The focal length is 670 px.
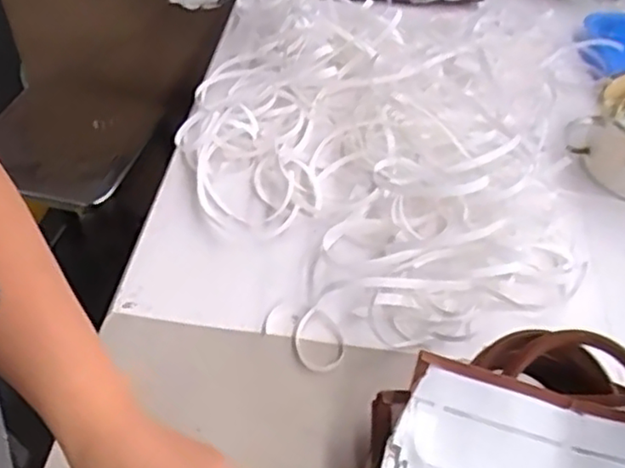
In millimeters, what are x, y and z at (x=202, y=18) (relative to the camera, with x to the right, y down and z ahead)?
(-183, -360, 1095)

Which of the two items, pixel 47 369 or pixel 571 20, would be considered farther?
pixel 571 20

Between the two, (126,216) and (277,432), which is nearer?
(277,432)

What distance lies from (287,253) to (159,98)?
25.17 inches

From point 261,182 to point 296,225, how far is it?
76 millimetres

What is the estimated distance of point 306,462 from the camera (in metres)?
0.526

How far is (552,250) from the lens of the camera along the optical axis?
63.1 centimetres

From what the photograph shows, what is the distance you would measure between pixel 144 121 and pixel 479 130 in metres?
0.696

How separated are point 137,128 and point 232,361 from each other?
76.5 cm

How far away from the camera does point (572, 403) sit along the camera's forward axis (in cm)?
47.3

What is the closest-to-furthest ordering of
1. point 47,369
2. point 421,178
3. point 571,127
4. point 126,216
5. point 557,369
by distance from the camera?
point 47,369 → point 557,369 → point 421,178 → point 571,127 → point 126,216

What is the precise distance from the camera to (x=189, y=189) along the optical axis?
28.03 inches

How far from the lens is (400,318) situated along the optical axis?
24.12 inches

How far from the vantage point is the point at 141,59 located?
1183mm

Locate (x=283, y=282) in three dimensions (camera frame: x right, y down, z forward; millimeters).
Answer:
(-28, 47, 649)

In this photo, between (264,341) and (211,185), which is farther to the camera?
(211,185)

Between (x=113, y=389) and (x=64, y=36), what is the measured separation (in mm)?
1000

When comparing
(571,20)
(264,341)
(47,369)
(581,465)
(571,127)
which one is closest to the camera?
(47,369)

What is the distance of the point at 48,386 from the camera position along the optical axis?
0.372 meters

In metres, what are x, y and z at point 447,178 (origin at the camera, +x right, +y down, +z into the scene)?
(0.129, -0.053, 0.633)

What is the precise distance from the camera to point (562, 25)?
3.236 ft

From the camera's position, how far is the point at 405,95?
804 millimetres

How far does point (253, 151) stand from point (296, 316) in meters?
0.221
